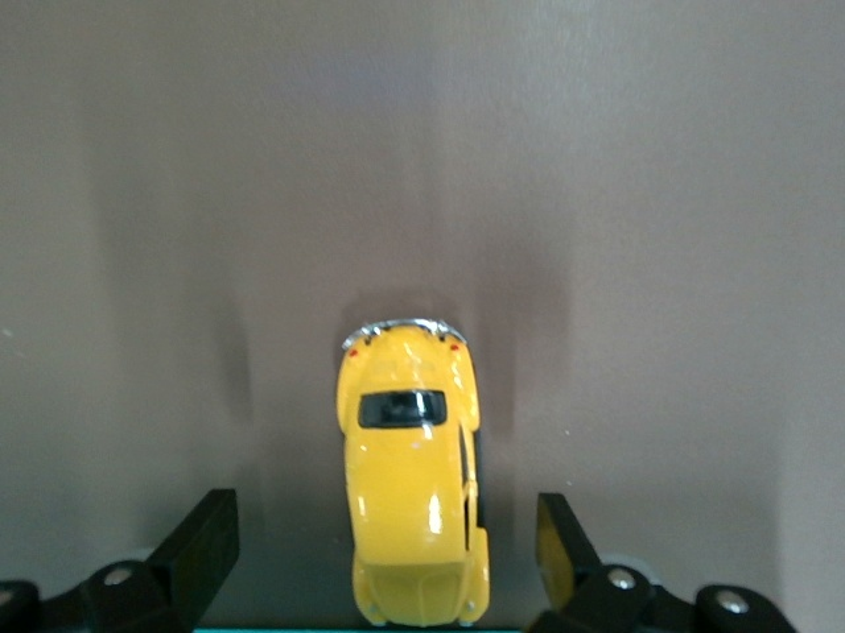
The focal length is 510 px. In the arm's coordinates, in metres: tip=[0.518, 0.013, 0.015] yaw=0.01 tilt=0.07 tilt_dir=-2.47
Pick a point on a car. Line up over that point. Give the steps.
Car: pixel (413, 488)
Where the gripper would land: (392, 504)
Gap right in the picture ≈ 0.008 m
Gap up in the picture ≈ 0.014 m
Picture right, in the arm's axes = (cos(yaw), sin(yaw)) = (cos(0.01), sin(0.01)) = (1.000, 0.010)
Picture up, in the arm's axes = (-sin(yaw), cos(yaw)) = (-0.010, 1.000)
Move = gap right * picture right + gap up * picture up = 0.008 * (1.000, 0.010) + 0.014 * (-0.010, 1.000) = (0.008, 0.014) m
Goal = tip + move = (0.518, 0.013) + (0.008, 0.014) = (0.526, 0.027) m
Distance to move = sqrt(0.008^2 + 0.014^2) = 0.016 m
Already lined up (within 0.02 m)? 0.016 < 0.02, so yes
